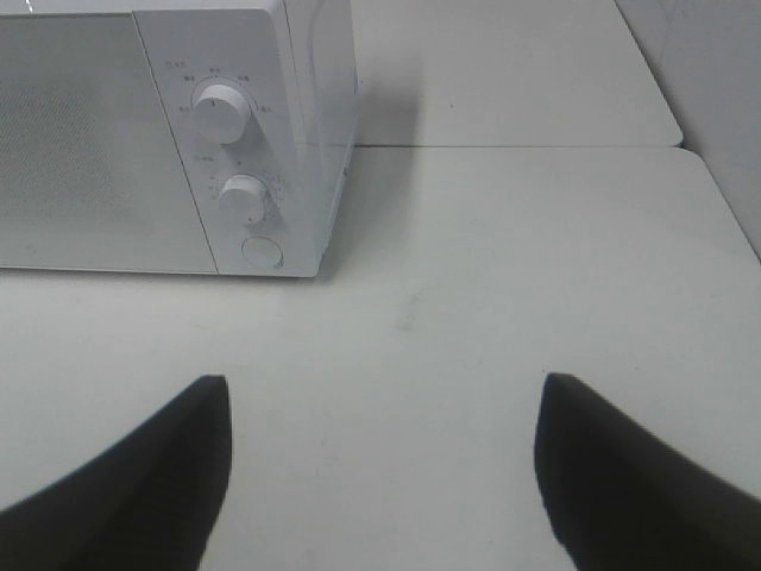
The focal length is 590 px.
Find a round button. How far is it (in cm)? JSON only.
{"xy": [220, 106], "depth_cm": 40.8}
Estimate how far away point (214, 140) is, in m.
0.43
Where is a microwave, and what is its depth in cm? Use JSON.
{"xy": [178, 131], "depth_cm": 44.6}
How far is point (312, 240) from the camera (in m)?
0.51
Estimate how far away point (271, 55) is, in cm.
39.8
